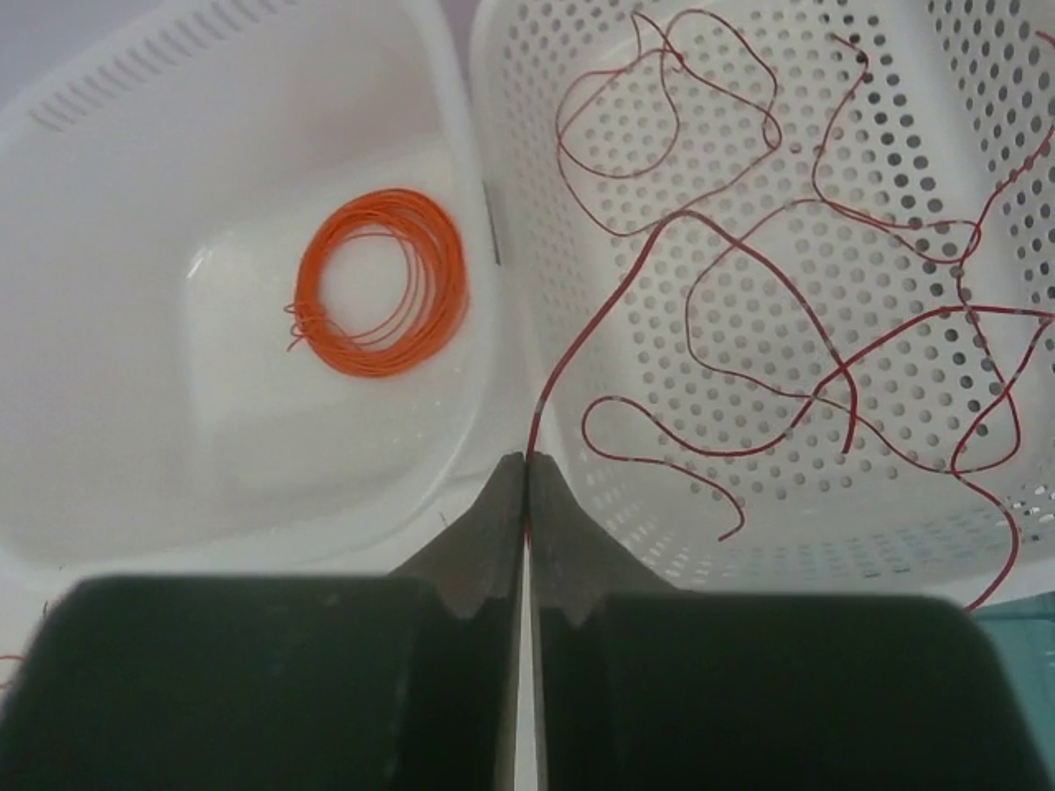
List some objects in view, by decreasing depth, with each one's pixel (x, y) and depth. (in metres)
1. white plastic bin: [165, 187], 0.439 m
2. orange wire coil: [434, 304], 0.426 m
3. white perforated basket: [955, 98], 0.328 m

